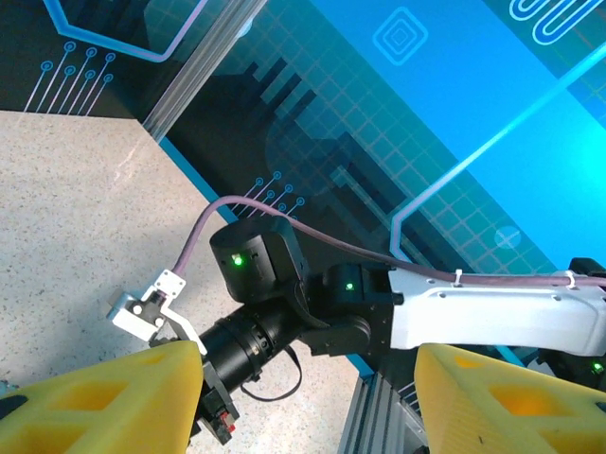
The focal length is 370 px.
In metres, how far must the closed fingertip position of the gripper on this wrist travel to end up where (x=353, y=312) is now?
0.223

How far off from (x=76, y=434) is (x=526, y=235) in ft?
2.407

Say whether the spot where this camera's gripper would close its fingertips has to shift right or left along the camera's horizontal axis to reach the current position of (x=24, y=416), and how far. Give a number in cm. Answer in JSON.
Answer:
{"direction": "left", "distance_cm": 4.6}

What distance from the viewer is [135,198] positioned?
1.990 ft

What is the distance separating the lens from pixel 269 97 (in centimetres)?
74.2

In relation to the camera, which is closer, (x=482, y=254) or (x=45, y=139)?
(x=45, y=139)

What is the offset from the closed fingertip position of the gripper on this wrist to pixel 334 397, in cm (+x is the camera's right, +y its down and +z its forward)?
(5.3, 26.1, 53.9)

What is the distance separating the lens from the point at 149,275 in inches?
20.40

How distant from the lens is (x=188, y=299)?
0.544 m

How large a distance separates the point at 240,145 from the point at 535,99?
0.550 meters

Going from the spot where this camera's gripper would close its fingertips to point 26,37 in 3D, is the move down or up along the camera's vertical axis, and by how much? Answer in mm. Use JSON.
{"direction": "up", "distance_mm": 281}

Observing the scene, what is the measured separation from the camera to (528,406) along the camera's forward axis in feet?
0.232

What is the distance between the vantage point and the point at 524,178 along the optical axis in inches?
24.81

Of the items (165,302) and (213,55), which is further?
(213,55)

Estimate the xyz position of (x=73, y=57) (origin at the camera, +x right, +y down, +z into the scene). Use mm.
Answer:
(-344, -254, 546)

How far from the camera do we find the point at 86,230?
0.493 metres

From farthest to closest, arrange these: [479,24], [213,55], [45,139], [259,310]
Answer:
[213,55] → [479,24] → [45,139] → [259,310]

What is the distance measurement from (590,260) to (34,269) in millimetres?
581

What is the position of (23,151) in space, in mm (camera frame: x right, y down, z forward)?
(-387, -103, 504)

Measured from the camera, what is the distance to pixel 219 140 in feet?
2.617

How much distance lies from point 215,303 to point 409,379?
0.459 meters

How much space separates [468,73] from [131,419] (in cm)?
70.4

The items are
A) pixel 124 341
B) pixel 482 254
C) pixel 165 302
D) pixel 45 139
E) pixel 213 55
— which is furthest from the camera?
pixel 213 55

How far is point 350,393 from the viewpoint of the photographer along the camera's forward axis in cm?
66.9

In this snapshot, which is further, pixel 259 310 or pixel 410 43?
pixel 410 43

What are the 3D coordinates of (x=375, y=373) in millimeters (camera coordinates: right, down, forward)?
(156, 316, 789)

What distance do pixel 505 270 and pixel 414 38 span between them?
0.446 m
